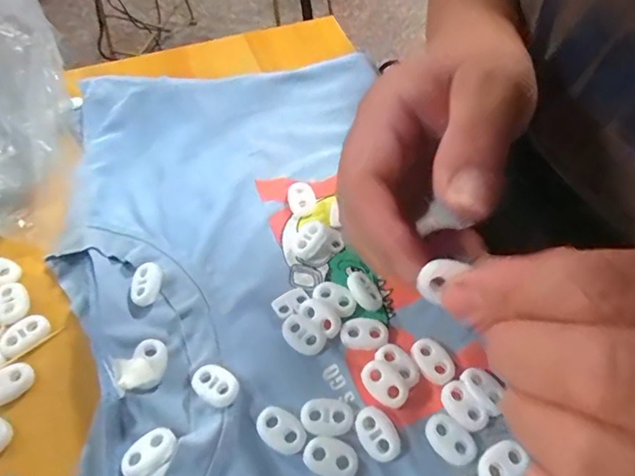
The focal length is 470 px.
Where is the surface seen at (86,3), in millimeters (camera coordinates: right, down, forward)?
(-684, -695, 1435)

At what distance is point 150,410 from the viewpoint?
0.688 ft

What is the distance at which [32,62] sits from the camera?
0.822ft

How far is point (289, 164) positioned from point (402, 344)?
0.131 m

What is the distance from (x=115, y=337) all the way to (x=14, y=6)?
0.158 m

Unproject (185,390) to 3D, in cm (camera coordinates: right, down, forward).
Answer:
(-6.0, 6.9, 21.6)

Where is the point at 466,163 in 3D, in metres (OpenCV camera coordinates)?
(0.047, -0.024, 0.147)

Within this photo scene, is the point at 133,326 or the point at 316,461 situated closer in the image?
the point at 316,461

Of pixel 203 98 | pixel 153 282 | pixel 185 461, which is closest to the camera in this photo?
pixel 185 461

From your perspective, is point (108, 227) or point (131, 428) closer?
point (131, 428)

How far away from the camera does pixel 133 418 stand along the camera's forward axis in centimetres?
20.8

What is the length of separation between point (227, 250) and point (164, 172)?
0.069 metres

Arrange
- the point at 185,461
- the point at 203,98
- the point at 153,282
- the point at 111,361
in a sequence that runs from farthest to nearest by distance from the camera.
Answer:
the point at 203,98
the point at 153,282
the point at 111,361
the point at 185,461

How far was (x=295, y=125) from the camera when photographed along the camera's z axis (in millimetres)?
308

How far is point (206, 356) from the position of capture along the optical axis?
22.0cm

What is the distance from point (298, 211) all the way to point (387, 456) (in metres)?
0.135

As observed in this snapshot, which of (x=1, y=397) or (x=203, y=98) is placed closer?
(x=1, y=397)

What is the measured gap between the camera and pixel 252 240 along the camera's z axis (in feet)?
0.853

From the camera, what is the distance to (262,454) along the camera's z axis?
0.196m

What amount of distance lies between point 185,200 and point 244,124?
0.068 meters

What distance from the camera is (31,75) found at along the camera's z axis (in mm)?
259

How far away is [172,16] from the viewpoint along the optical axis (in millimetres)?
1257

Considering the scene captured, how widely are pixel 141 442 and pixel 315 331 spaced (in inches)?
3.38
